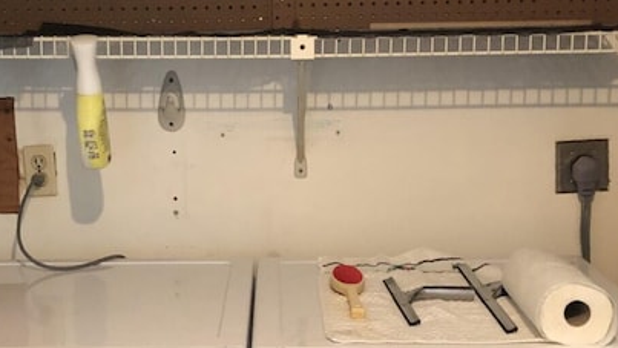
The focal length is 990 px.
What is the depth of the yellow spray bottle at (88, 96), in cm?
185.4
